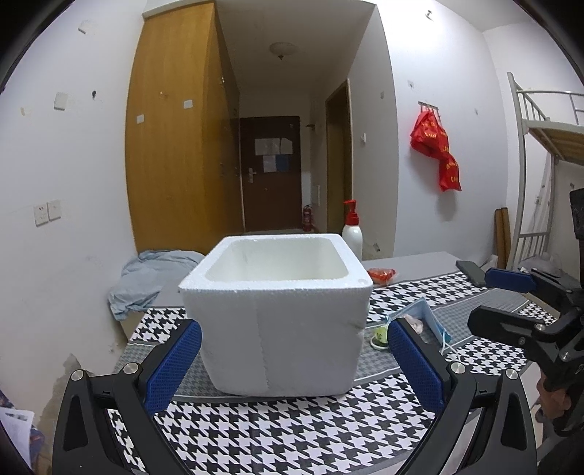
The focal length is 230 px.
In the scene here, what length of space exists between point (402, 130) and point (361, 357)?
4.893 ft

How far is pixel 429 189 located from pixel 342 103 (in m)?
1.566

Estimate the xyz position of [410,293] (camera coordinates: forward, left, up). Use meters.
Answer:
(0.458, -0.265, -0.090)

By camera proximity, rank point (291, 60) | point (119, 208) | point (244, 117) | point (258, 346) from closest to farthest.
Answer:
point (258, 346) < point (119, 208) < point (291, 60) < point (244, 117)

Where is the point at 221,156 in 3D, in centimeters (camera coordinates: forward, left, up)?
(190.4, 68.0, 92.3)

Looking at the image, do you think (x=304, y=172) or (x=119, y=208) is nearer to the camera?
(x=119, y=208)

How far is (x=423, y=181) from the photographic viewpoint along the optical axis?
1360 millimetres

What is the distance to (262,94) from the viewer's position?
3.188 m

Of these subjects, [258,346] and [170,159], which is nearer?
[258,346]

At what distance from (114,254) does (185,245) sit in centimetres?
50.7

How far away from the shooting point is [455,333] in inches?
12.34

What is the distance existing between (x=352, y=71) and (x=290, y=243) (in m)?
2.261

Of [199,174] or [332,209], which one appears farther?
[332,209]

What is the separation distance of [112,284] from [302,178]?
3434 millimetres

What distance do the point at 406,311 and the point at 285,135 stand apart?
3.851 m

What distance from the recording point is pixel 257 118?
334.3cm

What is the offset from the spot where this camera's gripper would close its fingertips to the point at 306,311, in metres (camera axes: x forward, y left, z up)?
(0.062, -0.011, -0.015)

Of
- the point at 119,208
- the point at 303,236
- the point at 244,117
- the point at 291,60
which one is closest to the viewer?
the point at 303,236

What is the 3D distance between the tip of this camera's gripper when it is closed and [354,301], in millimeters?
80

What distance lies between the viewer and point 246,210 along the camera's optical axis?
387.3cm

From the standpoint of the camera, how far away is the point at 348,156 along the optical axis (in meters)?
2.327

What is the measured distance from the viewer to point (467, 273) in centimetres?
50.9

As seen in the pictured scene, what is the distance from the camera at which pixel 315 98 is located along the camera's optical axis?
9.585ft

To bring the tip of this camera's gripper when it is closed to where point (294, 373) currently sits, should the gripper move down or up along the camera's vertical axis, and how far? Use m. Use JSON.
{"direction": "down", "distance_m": 0.096}

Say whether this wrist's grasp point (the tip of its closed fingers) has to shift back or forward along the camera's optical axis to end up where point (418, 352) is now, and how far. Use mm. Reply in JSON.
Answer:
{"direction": "back", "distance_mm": 55}

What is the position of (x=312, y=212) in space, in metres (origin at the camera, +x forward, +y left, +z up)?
(3.889, -0.323, 0.734)

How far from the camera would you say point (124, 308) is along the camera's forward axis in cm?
91.1
